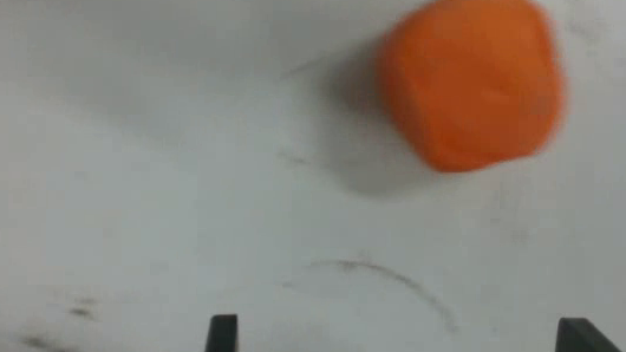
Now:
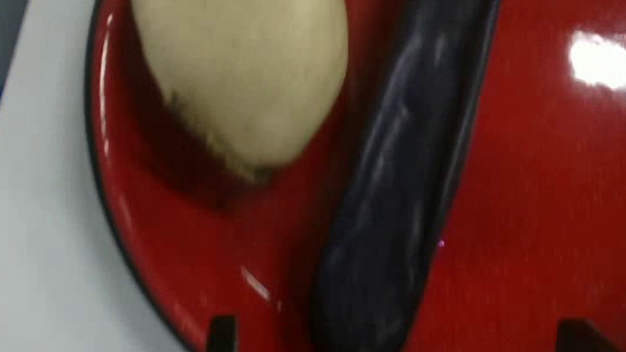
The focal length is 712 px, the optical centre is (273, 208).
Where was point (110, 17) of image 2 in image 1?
out of view
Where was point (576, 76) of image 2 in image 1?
out of view
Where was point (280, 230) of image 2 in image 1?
out of view
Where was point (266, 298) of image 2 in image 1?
out of view
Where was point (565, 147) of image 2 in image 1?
out of view
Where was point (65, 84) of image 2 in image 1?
out of view
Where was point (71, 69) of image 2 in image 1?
out of view
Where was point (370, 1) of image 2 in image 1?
out of view
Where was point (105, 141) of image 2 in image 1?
out of view
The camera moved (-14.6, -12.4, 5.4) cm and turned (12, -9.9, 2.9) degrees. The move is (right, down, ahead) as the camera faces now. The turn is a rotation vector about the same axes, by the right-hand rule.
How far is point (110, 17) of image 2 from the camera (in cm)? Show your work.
Match in image 1: out of view, so can't triangulate
Estimated depth ≈ 23.6 cm
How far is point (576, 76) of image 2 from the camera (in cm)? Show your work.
Match in image 1: out of view, so can't triangulate
Estimated depth ≈ 25.1 cm
